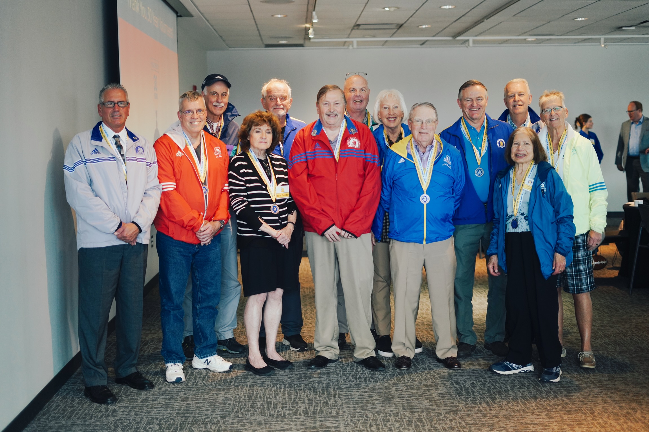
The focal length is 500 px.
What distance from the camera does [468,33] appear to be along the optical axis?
29.0ft

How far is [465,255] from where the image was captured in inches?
137

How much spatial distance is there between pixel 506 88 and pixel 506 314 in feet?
5.53

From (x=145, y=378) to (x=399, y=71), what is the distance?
868 centimetres

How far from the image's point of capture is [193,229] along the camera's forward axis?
3072 mm

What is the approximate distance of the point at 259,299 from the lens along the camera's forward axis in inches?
126

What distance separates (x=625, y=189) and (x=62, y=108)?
10.9m

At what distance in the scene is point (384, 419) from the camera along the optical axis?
2.64 m

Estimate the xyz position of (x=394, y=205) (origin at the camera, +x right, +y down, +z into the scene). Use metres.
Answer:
(0.45, -0.07, 3.24)

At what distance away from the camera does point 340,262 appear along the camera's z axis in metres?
3.25

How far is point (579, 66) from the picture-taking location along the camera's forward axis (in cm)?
1030

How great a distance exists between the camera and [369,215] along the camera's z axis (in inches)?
126

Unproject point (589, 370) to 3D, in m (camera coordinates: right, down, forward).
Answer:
(1.72, 1.00, 3.23)

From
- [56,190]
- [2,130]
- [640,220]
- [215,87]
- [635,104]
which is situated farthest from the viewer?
[635,104]

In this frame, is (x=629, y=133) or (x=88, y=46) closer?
(x=88, y=46)

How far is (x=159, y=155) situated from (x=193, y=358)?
54.1 inches

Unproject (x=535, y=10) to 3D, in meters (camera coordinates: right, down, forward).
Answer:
(3.00, -2.92, 7.09)

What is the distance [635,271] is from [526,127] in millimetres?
2918

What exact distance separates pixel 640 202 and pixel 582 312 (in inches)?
104

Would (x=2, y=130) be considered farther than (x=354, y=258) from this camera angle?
No

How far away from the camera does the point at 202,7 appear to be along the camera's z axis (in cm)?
654

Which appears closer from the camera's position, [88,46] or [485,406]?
[485,406]

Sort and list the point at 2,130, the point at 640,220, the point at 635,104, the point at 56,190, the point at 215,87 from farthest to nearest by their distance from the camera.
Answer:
the point at 635,104 → the point at 640,220 → the point at 215,87 → the point at 56,190 → the point at 2,130
